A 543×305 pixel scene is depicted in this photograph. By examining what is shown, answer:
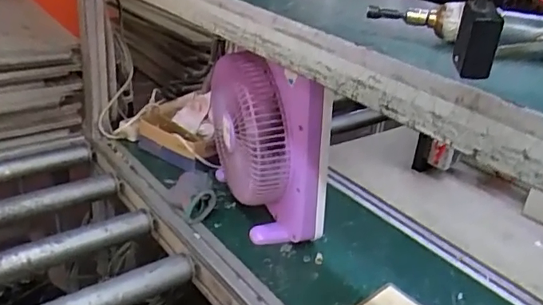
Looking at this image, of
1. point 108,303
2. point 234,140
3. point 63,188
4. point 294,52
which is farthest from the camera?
point 63,188

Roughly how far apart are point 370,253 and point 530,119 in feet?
1.756

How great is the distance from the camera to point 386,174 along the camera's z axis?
119.0cm

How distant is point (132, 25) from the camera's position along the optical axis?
164.8cm

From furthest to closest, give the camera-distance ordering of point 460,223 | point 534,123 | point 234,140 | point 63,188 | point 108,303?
point 460,223
point 63,188
point 234,140
point 108,303
point 534,123

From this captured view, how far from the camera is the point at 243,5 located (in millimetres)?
669

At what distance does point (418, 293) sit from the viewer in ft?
2.608

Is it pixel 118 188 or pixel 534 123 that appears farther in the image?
pixel 118 188

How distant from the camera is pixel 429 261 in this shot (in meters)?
0.894

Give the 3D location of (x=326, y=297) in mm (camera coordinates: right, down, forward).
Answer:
(82, 215, 770)

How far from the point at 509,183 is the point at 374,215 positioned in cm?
35.7

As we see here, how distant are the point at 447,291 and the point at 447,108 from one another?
1.445 ft

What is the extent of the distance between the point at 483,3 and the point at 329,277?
53.5 centimetres

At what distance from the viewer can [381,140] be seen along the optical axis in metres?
1.306

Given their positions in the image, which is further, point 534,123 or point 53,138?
point 53,138

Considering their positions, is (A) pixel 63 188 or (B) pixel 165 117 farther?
(B) pixel 165 117

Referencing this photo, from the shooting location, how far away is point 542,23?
541 millimetres

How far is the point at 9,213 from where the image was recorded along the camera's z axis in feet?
3.083

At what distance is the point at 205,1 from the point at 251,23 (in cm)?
9.2

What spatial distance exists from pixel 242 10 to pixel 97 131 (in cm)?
60.8

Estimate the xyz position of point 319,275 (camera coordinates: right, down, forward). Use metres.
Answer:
(0.076, 0.193, 0.816)

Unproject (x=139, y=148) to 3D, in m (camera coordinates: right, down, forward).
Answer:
(-0.289, -0.010, 1.135)

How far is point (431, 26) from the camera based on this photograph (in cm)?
57.9
